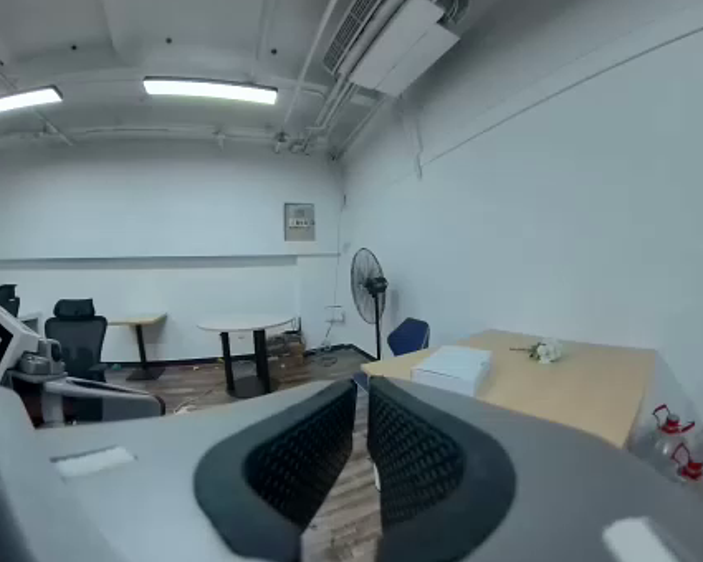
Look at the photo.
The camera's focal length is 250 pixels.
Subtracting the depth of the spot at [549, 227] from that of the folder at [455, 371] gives -1.2 feet.
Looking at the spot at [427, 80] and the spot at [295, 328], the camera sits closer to the spot at [427, 80].
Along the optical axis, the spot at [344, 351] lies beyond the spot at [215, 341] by 1.7 feet.
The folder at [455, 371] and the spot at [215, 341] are 11.4 feet apart.
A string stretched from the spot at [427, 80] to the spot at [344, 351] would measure 12.5 feet.
